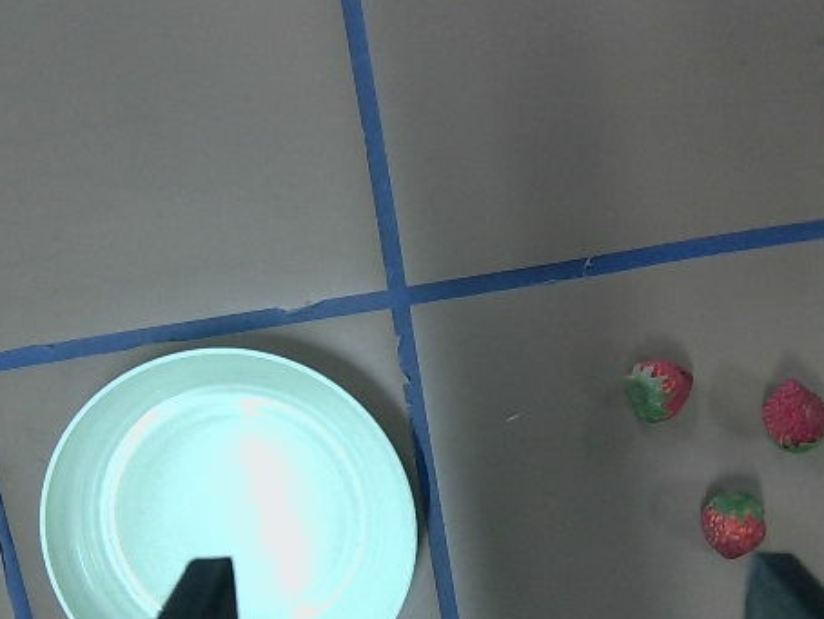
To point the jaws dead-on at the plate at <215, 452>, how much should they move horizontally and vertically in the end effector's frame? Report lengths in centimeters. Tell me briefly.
Shift 13.2 cm left and 6.5 cm down.
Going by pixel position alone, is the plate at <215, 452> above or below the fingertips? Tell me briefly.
In the picture, the plate at <215, 452> is above the fingertips.
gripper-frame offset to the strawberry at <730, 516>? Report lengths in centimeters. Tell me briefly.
It's 13.8 cm right, 9.2 cm down and 26.7 cm forward.
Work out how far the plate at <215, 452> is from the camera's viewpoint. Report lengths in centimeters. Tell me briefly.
Somewhere near 45.6 cm.
